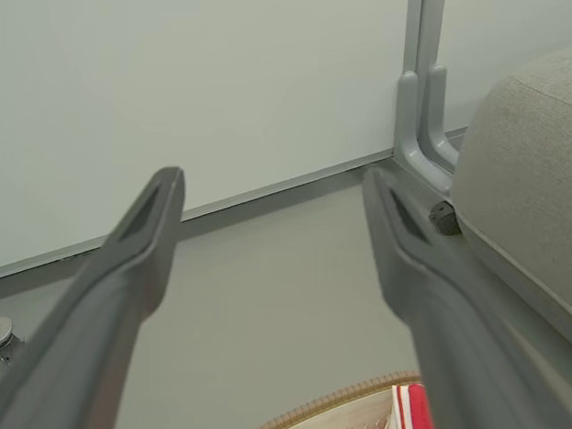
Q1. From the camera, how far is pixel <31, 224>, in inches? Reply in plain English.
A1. Pixel <31, 224> sits 26.1 in from the camera.

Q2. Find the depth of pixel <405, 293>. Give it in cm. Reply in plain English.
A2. The camera is separated from pixel <405, 293> by 8.8 cm.

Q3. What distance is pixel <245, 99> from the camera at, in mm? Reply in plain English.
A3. Relative to the camera, pixel <245, 99> sits at a depth of 697 mm.

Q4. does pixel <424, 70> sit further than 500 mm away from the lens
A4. Yes

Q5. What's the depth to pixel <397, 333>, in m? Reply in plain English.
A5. The camera is separated from pixel <397, 333> by 0.663 m.

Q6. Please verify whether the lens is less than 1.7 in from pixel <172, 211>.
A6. No

